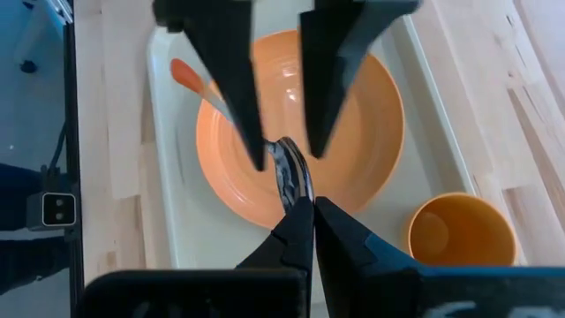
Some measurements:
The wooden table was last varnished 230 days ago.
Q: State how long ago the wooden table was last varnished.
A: 230 days ago
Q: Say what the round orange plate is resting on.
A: The orange plate is resting on a pale tray.
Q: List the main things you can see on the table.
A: On the table there is a pale tray, an orange plate, an orange cup and a utensil with an orange handle end and a shiny metal head.
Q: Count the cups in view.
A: There is one cup.
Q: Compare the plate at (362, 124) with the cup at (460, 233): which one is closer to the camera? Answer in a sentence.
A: It looks like the cup is nearer.
